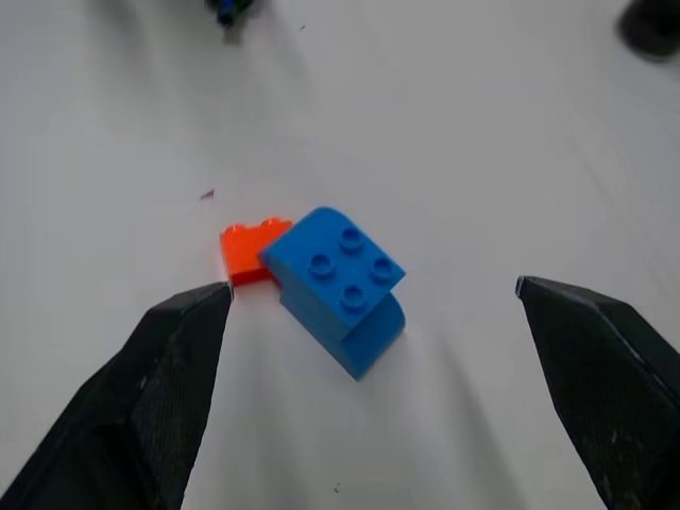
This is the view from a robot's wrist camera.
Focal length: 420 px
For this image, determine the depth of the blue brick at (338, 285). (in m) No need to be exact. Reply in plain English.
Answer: 0.15 metres or so.
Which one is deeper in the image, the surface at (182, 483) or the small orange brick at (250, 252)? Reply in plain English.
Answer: the small orange brick at (250, 252)
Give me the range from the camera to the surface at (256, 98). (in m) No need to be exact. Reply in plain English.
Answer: Approximately 0.23 metres.
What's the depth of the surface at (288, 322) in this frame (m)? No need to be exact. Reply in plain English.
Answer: Maybe 0.18 metres.
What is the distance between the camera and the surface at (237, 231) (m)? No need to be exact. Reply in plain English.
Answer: It's 0.18 metres away.
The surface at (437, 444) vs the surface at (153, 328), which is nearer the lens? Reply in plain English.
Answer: The surface at (153, 328).
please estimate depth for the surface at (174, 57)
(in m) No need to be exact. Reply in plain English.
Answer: Looks like 0.23 metres.
